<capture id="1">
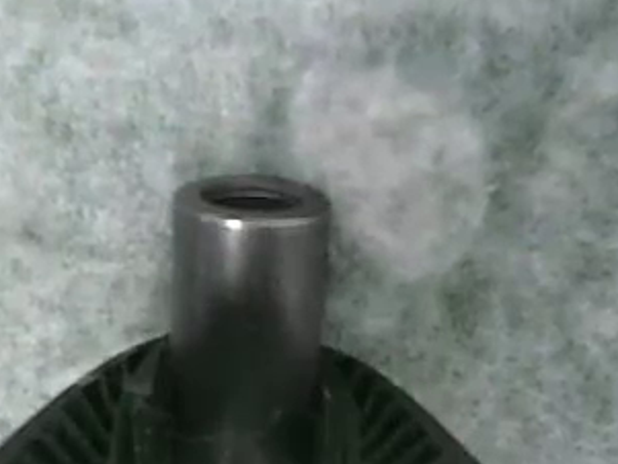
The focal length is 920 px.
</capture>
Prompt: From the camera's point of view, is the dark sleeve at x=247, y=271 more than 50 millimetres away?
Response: yes

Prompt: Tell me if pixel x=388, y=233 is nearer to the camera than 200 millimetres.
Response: yes

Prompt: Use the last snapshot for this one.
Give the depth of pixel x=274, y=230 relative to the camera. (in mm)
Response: approximately 108 millimetres

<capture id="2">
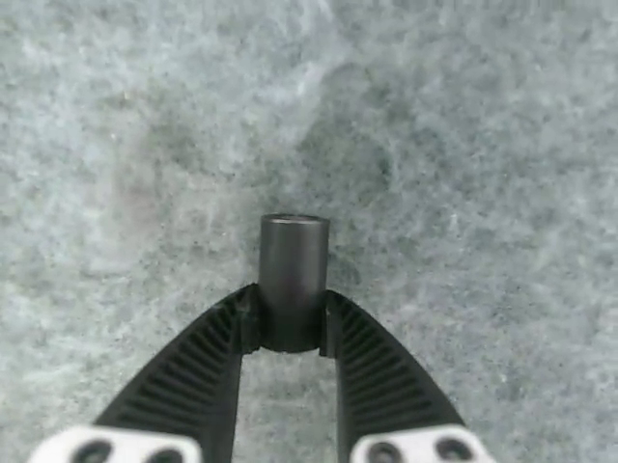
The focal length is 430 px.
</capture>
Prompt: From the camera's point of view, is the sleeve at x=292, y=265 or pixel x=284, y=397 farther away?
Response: pixel x=284, y=397

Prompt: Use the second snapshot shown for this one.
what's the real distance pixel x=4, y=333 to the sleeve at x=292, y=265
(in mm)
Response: approximately 100 millimetres

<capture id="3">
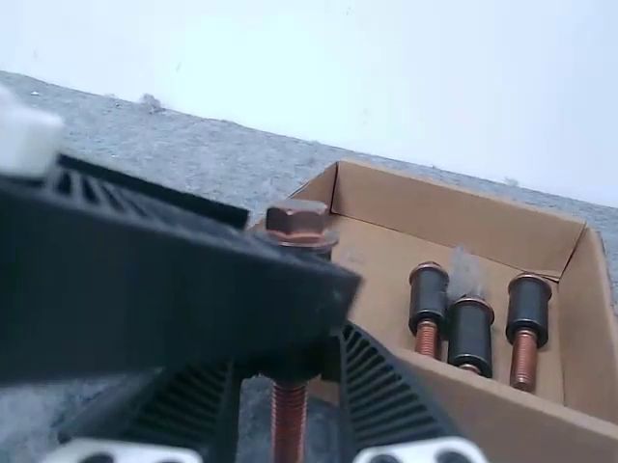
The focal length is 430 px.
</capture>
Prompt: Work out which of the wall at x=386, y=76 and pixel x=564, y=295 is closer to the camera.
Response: pixel x=564, y=295

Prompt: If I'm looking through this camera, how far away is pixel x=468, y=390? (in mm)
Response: approximately 137 millimetres

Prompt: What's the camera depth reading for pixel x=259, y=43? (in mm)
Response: approximately 435 millimetres

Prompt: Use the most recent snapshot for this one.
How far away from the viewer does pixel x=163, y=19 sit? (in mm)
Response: approximately 465 millimetres

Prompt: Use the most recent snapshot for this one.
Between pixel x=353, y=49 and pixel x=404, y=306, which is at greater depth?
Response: pixel x=353, y=49

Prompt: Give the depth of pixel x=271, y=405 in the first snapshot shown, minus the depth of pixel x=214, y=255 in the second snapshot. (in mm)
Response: -20 millimetres

